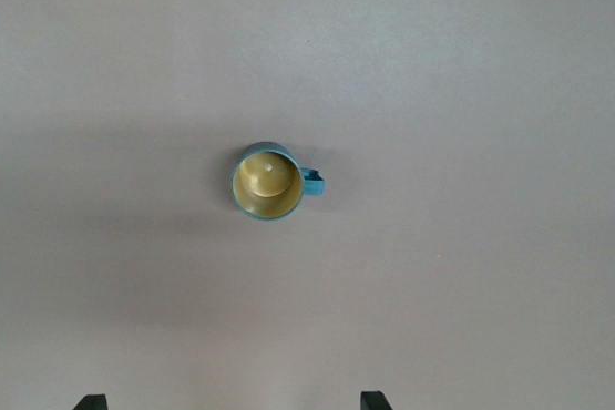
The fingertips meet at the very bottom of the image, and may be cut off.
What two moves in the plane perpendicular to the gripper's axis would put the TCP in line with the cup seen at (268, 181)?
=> right by 2.2 cm, up by 9.6 cm
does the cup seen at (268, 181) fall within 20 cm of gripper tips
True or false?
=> false
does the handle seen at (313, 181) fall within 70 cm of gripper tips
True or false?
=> true
